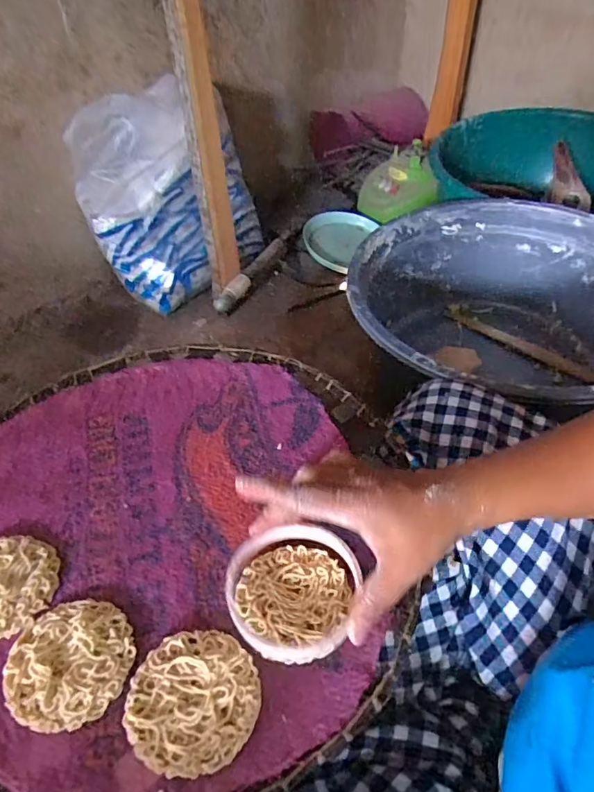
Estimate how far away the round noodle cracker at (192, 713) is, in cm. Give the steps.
Endpoints: (194, 630), (194, 779)
Physical span ~ 8.9 cm
Span in pixels = 779 - 630 = 149 px
Focal length ~ 500 px
Distance = focal length * physical span / span in pixels = 500 * 8.9 / 149 = 29.9 cm
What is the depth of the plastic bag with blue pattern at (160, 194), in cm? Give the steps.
Endpoints: (106, 95), (181, 305)
Physical span ~ 37.0 cm
Span in pixels = sqrt((181 - 106)**2 + (305 - 95)**2) = 223 px
Distance = focal length * physical span / span in pixels = 500 * 37.0 / 223 = 83.0 cm
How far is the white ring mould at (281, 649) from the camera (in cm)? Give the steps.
Endpoints: (298, 522), (298, 665)
Physical span ~ 9.4 cm
Span in pixels = 665 - 522 = 143 px
Distance = focal length * physical span / span in pixels = 500 * 9.4 / 143 = 32.9 cm
